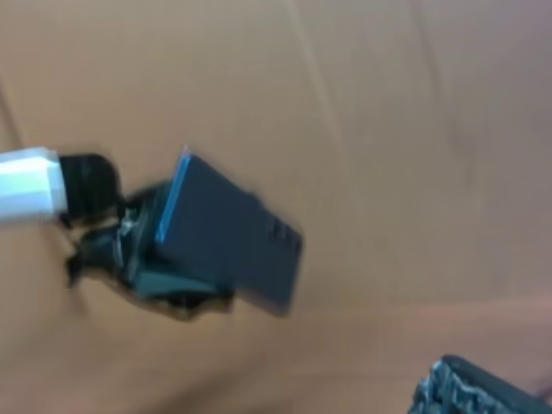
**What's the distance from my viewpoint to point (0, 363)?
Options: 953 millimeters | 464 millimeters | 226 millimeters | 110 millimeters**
953 millimeters

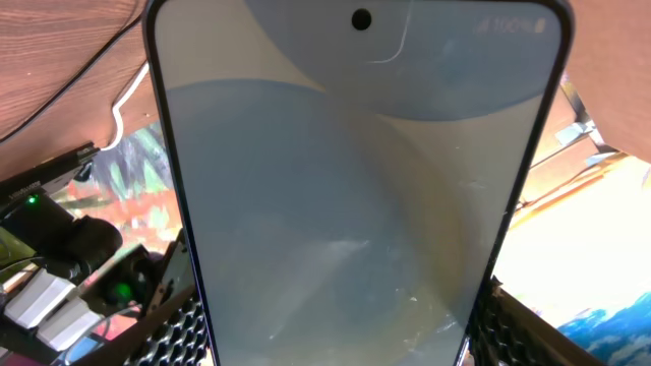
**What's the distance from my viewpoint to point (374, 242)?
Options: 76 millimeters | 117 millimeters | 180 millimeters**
76 millimeters

